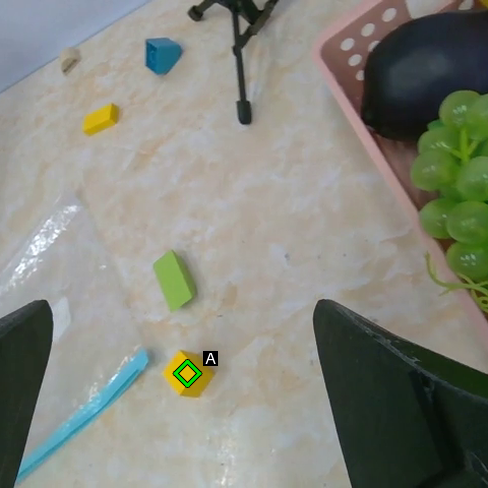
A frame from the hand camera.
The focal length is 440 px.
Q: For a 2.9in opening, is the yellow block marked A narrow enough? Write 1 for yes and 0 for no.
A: 1
